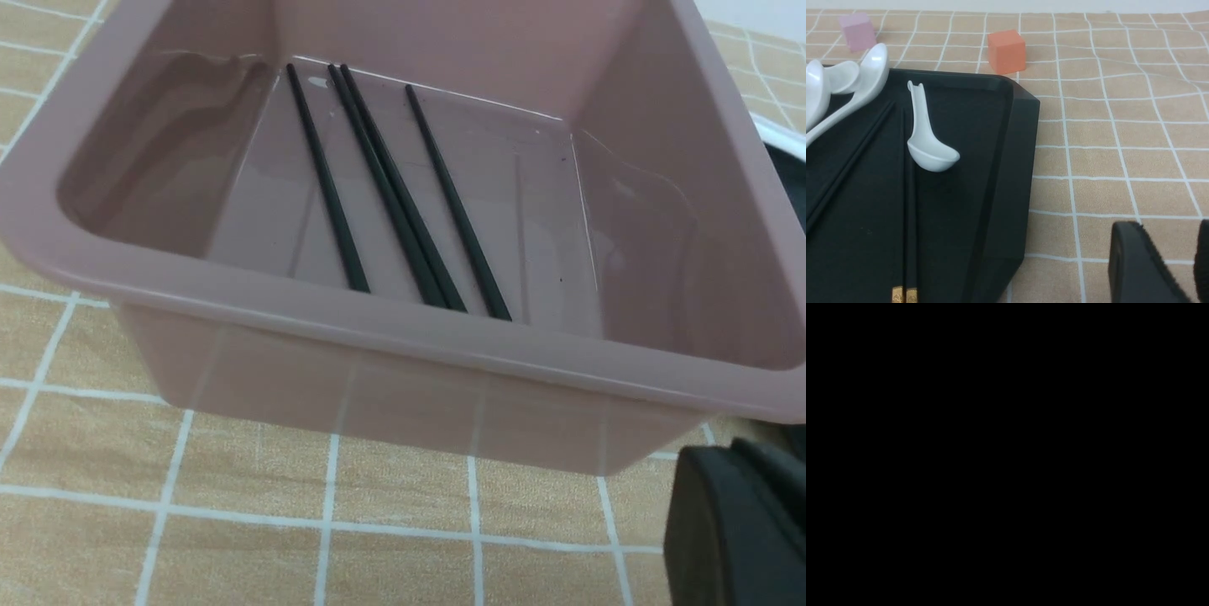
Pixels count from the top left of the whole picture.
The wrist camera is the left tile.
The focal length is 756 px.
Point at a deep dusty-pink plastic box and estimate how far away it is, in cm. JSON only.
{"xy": [433, 353], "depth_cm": 18.3}
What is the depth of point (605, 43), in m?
0.420
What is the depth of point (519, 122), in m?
0.443
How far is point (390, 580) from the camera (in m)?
0.233
